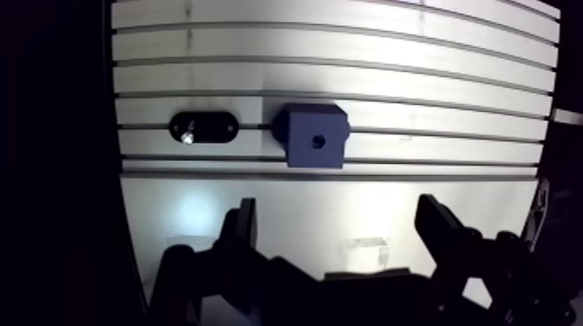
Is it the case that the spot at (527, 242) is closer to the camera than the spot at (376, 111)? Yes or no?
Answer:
no
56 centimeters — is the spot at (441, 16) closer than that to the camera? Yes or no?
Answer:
yes
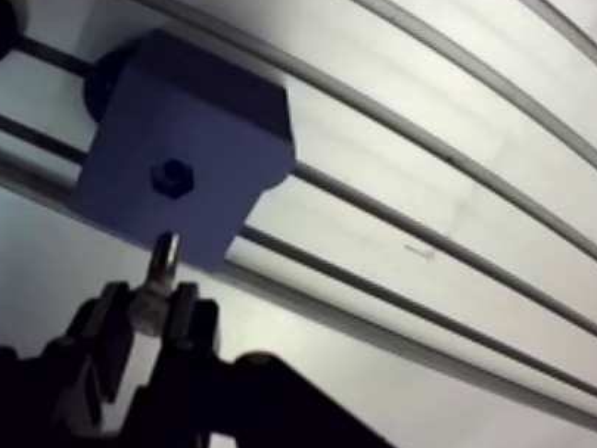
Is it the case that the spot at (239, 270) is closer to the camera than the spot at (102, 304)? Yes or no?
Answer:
no
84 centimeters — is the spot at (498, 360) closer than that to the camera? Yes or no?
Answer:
yes
